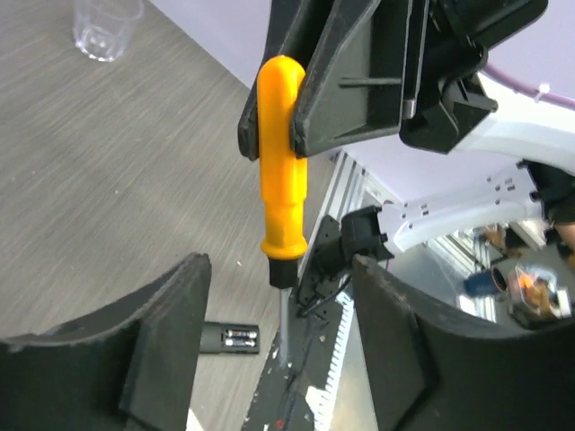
(1) Would the hand remain short of the screwdriver at <282, 171> following a 3 cm forward move along its axis? Return a boolean.
Solution: false
